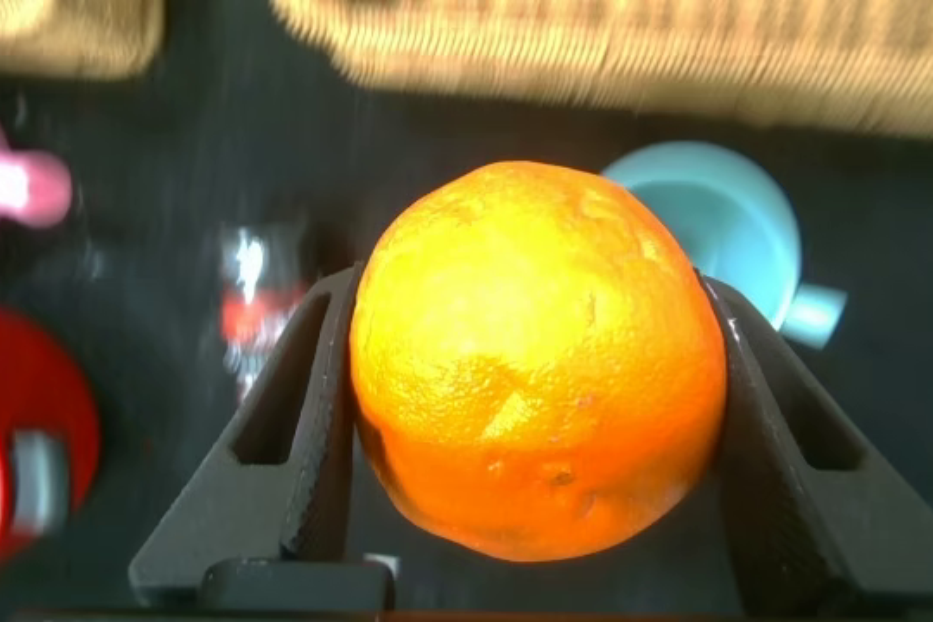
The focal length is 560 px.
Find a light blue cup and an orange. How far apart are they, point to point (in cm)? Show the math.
Light blue cup: pixel (717, 201), depth ≈ 19.4 cm
Orange: pixel (541, 374), depth ≈ 7.7 cm
Gap across the image ≈ 8.8 cm
Depth gap = 19.4 − 7.7 = 11.7 cm
Distance = √(gap across the image² + depth gap²) = √(8.8² + 11.7²) = 14.6 cm
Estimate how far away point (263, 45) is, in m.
0.285
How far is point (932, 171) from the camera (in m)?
0.263
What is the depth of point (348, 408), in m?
0.096
